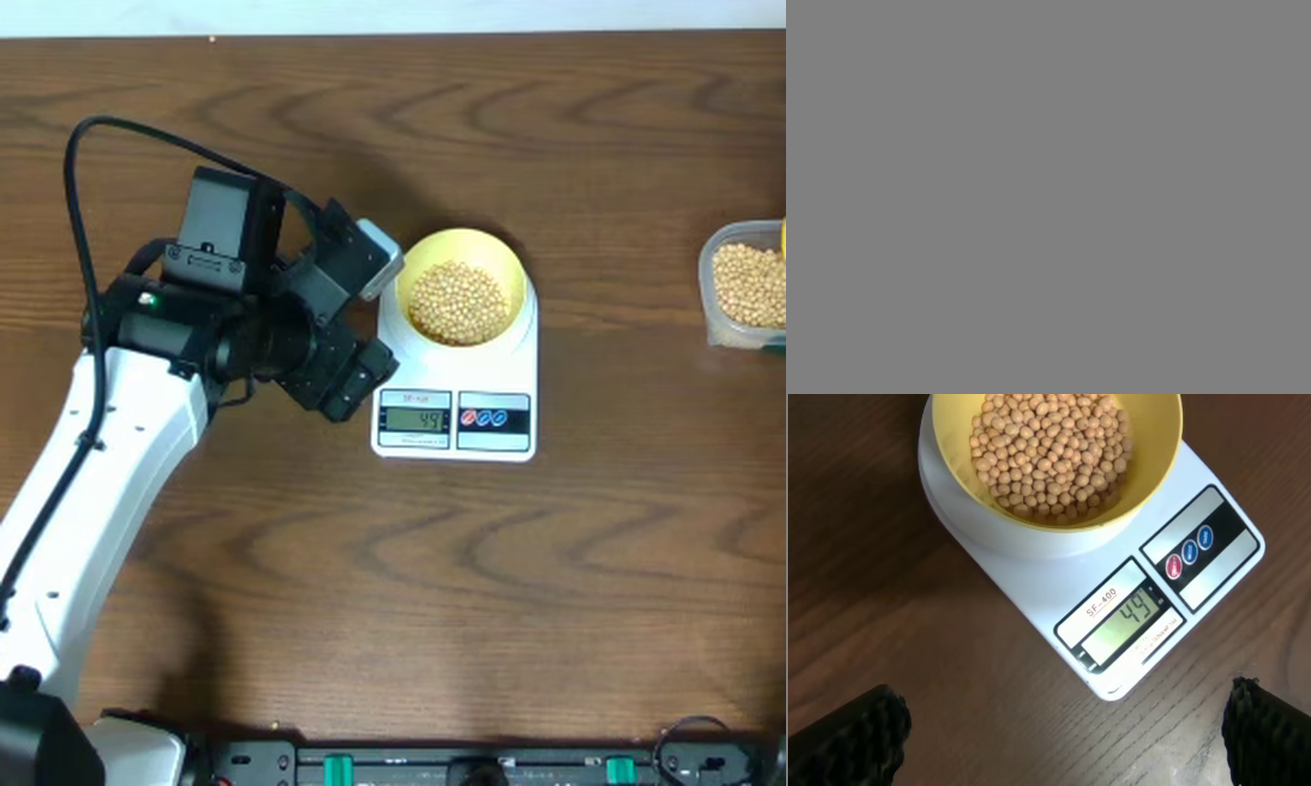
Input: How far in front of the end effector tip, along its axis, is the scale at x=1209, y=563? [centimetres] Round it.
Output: 16
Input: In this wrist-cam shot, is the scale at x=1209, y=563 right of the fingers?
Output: Yes.
